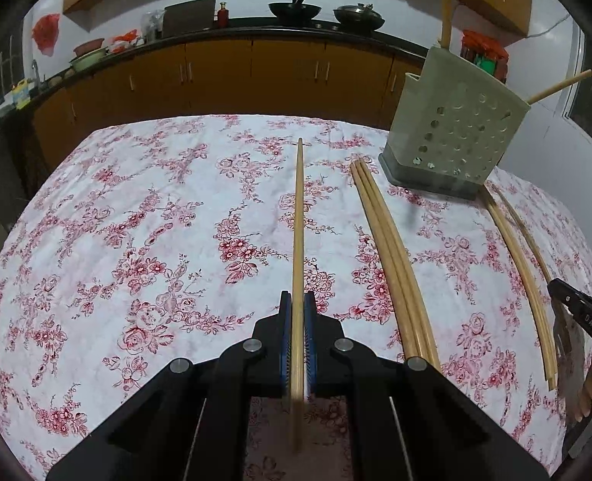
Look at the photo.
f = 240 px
<question>What's nearer the camera in this picture, the spot at <217, 327> or the floral tablecloth at <145, 221>?</question>
<answer>Looks like the spot at <217, 327>.</answer>
<question>Camera distance of the single wooden chopstick at <298, 229>?</question>
<answer>Estimated at 16.4 cm.</answer>
<question>How far does the spot at <414, 339> lie from the point of view of this shot?</question>
<answer>11.9 cm.</answer>
